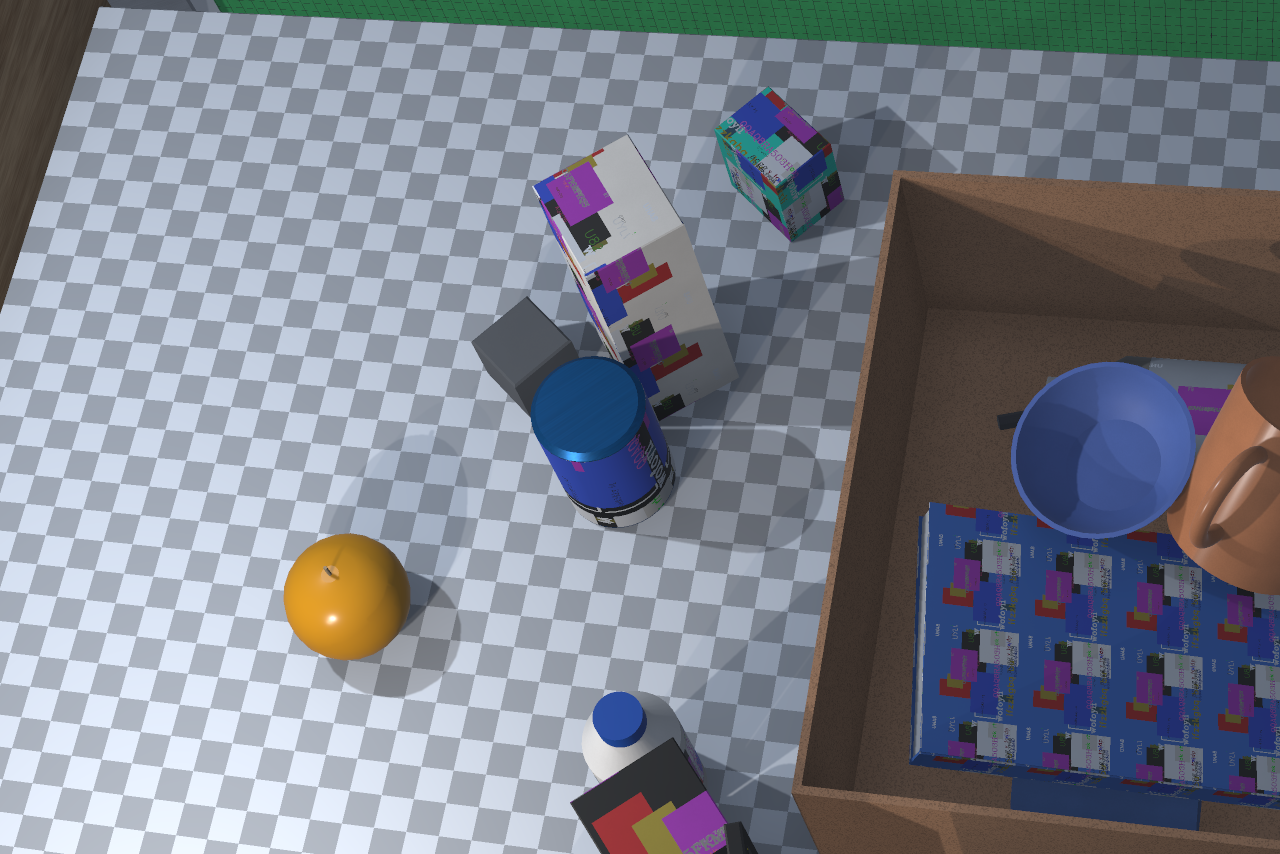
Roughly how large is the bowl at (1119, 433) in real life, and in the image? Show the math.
Physical size: about 10.8 cm
Edge pixels: (1037, 516), (1169, 384)
Size in the image = sqrt((1169 - 1037)^2 + (516 - 384)^2) = 187 px
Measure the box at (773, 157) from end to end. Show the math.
Physical size: about 9.6 cm
Edge pixels: (731, 115), (828, 212)
Size in the image = sqrt((828 - 731)^2 + (212 - 115)^2) = 137 px
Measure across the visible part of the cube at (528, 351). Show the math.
Physical size: about 5.4 cm
Edge pixels: (497, 382), (555, 326)
Size in the image = sqrt((555 - 497)^2 + (382 - 326)^2) = 81 px
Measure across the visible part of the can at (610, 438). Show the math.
Physical size: about 7.2 cm
Edge pixels: (552, 467), (655, 416)
Size in the image = sqrt((655 - 552)^2 + (467 - 416)^2) = 115 px
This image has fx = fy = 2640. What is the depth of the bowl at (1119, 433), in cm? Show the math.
Depth = focal length * physical size / size in the image = 2640 * 10.8 / 187 = 152.5 cm
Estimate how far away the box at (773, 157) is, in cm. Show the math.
Depth = focal length * physical size / size in the image = 2640 * 9.6 / 137 = 185.0 cm
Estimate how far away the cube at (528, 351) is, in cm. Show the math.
Depth = focal length * physical size / size in the image = 2640 * 5.4 / 81 = 176.0 cm
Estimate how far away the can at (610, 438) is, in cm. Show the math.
Depth = focal length * physical size / size in the image = 2640 * 7.2 / 115 = 165.3 cm
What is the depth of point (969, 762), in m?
1.481
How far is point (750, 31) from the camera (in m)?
2.151
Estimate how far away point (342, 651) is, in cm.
168.8
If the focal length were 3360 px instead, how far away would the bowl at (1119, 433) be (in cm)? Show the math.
Depth = focal length * physical size / size in the image = 3360 * 10.8 / 187 = 194.1 cm
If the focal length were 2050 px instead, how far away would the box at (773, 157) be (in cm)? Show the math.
Depth = focal length * physical size / size in the image = 2050 * 9.6 / 137 = 143.6 cm
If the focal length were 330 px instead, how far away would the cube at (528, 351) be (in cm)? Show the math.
Depth = focal length * physical size / size in the image = 330 * 5.4 / 81 = 22.0 cm
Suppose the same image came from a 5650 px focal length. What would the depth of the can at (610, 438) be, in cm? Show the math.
Depth = focal length * physical size / size in the image = 5650 * 7.2 / 115 = 353.7 cm
